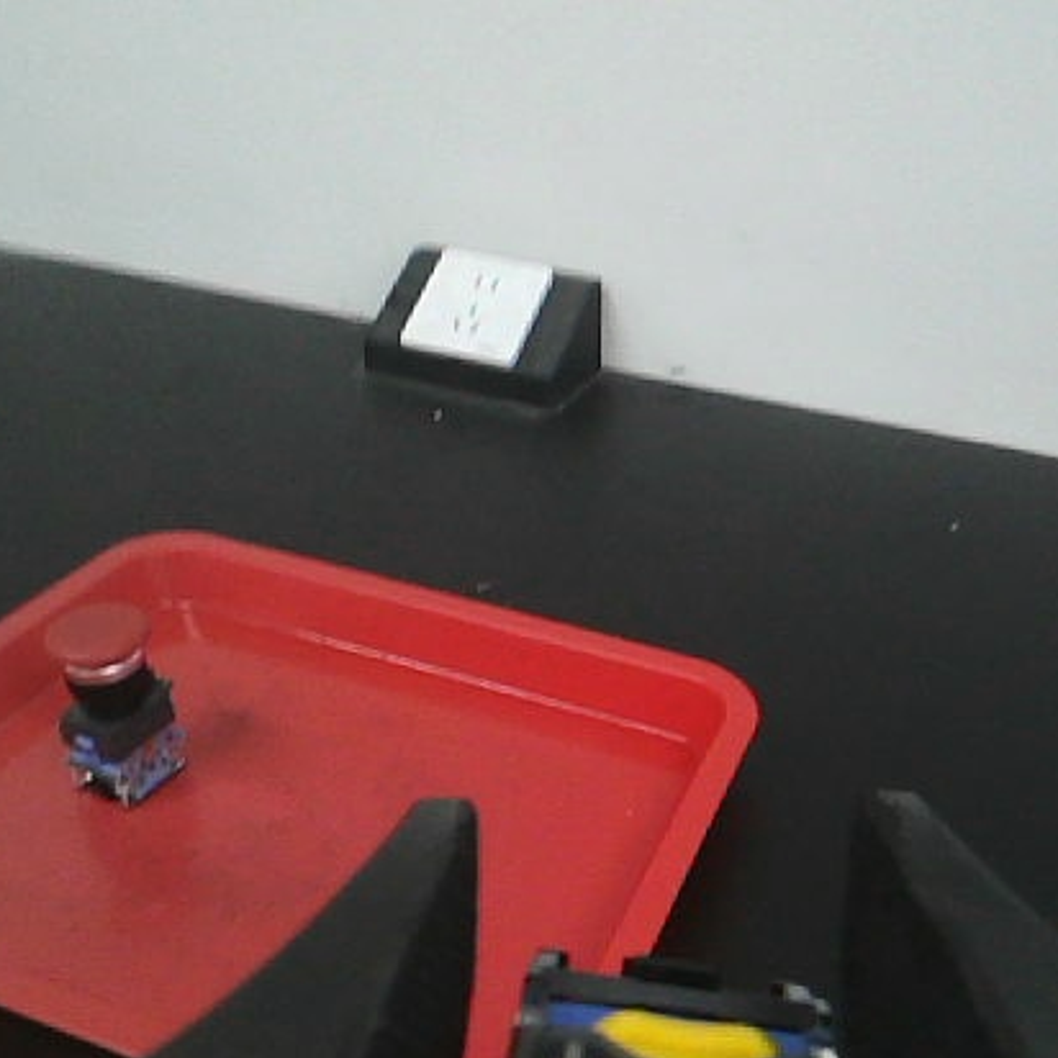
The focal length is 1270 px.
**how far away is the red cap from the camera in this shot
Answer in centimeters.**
48.4 centimeters.

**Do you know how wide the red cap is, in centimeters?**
3.4 centimeters.

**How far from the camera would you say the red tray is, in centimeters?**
58.6 centimeters.

